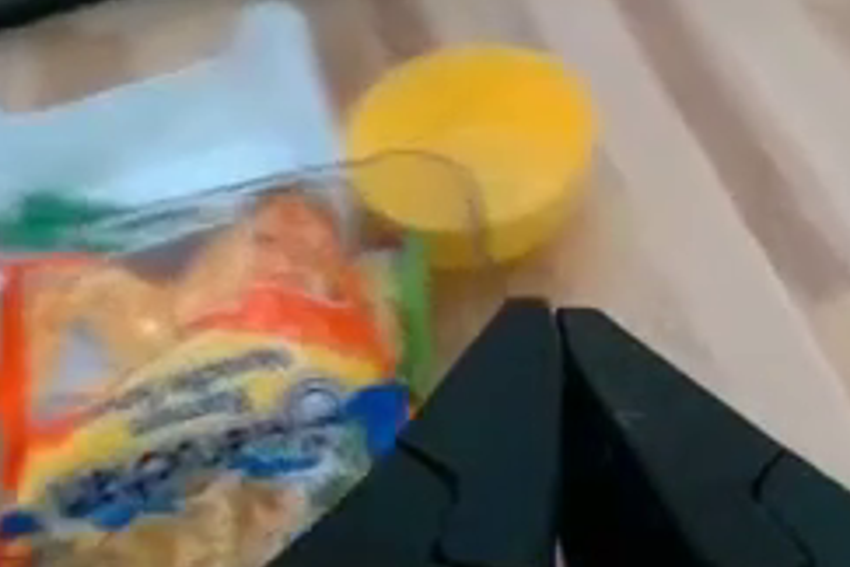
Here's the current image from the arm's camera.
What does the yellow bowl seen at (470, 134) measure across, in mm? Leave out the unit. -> 111
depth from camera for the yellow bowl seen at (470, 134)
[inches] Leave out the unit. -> 22.3
